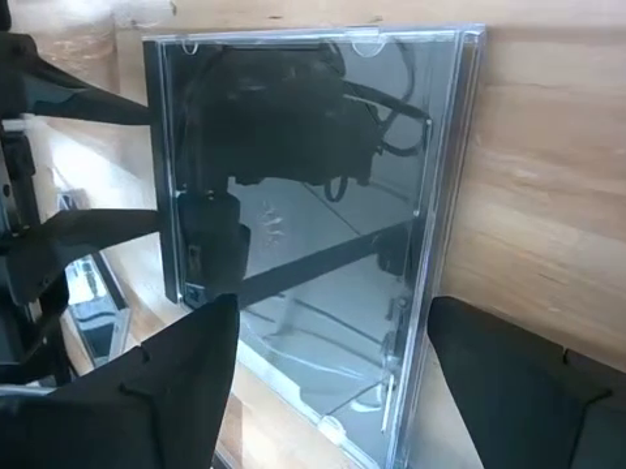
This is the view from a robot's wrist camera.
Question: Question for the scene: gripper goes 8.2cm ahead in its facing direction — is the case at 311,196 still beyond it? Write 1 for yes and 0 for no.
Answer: 0

